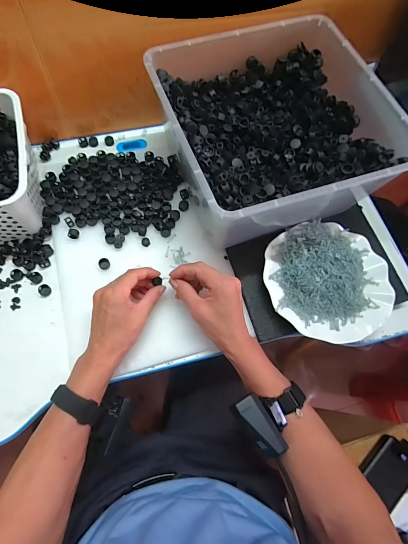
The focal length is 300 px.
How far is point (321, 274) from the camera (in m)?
0.43
